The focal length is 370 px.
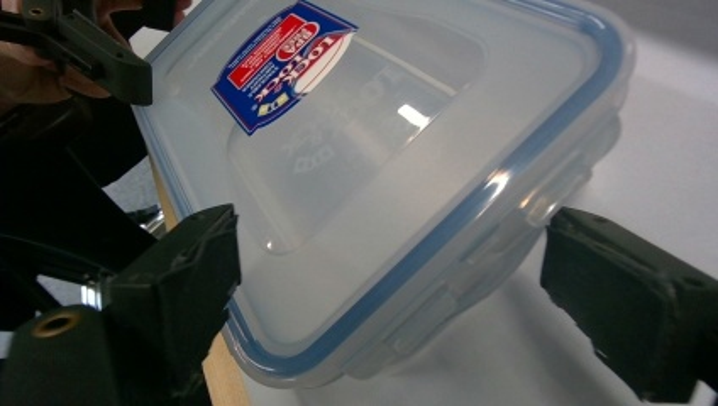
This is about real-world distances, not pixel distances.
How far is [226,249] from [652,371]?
0.278 ft

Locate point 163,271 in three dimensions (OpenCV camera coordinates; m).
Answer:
(-0.034, 0.012, 0.065)

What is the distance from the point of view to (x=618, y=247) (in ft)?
0.22

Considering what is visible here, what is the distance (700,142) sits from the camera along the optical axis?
128 mm

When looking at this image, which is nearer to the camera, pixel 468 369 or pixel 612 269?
pixel 612 269

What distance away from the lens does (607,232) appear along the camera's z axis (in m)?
0.07

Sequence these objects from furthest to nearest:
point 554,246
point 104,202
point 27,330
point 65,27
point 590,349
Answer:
1. point 104,202
2. point 65,27
3. point 590,349
4. point 554,246
5. point 27,330

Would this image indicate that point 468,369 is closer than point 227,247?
No

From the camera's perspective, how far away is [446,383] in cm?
12.9

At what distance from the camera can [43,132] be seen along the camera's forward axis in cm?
32.8

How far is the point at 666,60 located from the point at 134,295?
19.5 cm

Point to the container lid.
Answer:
(398,159)

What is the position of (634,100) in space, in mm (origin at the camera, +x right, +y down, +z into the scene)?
(109, -40, 144)

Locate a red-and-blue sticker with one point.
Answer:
(283,65)

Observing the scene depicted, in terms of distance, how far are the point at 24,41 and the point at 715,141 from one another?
0.28 metres

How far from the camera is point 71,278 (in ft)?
4.35

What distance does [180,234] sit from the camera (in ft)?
0.26

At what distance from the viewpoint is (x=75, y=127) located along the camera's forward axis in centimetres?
34.3
